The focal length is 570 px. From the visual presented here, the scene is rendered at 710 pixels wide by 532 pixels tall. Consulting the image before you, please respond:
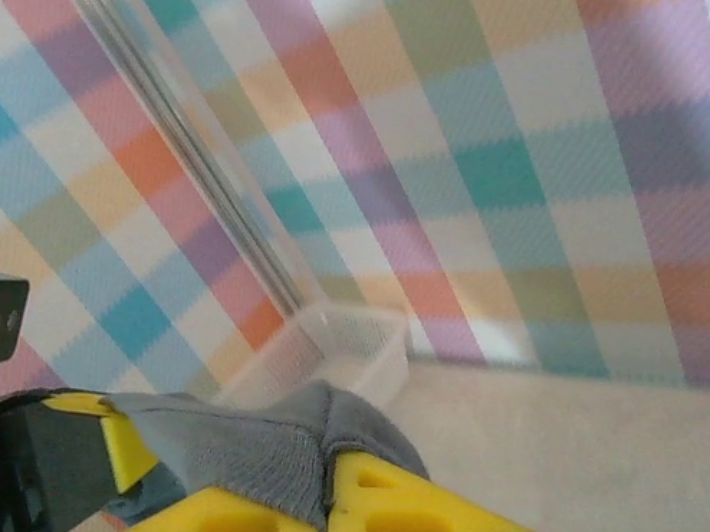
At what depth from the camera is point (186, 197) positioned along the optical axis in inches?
35.17

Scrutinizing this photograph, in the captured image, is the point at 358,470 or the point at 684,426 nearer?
the point at 358,470

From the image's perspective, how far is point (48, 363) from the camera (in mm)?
727

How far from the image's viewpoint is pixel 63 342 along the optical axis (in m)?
0.743

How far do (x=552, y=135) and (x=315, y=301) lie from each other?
543mm

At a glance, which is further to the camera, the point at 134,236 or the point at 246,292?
the point at 246,292

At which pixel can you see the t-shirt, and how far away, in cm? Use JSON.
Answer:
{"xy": [272, 455], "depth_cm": 8.2}

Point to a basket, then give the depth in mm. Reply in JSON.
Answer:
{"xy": [342, 340], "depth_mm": 1002}

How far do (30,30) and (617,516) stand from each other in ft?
3.007

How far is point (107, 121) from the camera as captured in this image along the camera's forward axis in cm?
80.1

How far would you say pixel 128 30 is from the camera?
804 mm

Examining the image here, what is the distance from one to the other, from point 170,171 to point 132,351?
0.933 ft

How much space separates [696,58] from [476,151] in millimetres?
221

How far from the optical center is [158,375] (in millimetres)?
845

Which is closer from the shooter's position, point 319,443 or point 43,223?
point 319,443

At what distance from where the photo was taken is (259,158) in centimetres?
84.7

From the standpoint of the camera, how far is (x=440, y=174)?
27.04 inches

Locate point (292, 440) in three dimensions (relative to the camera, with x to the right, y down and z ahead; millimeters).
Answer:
(-10, 27, 86)

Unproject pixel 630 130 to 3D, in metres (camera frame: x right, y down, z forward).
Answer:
(0.253, -0.126, 0.539)
